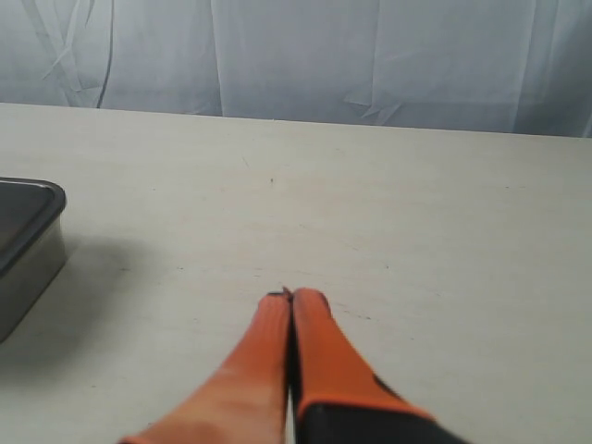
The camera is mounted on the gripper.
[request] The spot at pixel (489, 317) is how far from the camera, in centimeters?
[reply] 36.6 cm
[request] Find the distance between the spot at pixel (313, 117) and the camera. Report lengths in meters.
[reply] 0.761 m
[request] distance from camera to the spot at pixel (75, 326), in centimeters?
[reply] 34.9 cm
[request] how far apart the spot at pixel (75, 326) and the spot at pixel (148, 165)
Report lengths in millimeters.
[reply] 257 mm
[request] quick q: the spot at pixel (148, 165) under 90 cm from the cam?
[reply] yes
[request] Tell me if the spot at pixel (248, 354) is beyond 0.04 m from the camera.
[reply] yes
